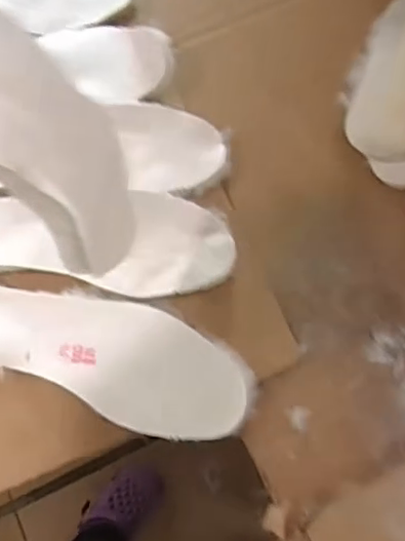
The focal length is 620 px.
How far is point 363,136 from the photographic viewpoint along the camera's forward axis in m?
0.580

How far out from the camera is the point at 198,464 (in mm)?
1219

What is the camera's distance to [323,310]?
564 mm

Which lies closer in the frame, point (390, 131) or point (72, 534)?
point (390, 131)

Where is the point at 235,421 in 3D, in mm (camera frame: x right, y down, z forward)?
(26, 119, 508)

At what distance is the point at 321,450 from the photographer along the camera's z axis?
20.41 inches

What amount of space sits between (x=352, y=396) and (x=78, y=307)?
242 millimetres

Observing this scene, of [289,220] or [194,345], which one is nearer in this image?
[194,345]

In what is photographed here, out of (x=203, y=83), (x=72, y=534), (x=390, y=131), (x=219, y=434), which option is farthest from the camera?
(x=72, y=534)

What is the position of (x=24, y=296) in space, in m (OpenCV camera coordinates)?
(-0.152, 0.022, 0.527)

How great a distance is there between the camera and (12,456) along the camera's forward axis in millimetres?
541

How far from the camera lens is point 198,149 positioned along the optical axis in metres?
0.572

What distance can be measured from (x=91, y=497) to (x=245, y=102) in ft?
2.785

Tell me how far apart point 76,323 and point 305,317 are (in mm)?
200

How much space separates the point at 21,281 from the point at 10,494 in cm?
78.6

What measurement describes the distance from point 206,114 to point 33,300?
0.245 metres

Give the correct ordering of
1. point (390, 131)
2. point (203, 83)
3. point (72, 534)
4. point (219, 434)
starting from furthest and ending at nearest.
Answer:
1. point (72, 534)
2. point (203, 83)
3. point (390, 131)
4. point (219, 434)

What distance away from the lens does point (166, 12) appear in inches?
25.21

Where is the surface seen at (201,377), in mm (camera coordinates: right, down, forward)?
(-1, 86, 516)

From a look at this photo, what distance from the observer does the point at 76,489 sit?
1.191 m

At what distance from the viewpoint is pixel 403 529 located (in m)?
0.487

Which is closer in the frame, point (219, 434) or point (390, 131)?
point (219, 434)

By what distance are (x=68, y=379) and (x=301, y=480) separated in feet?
0.666
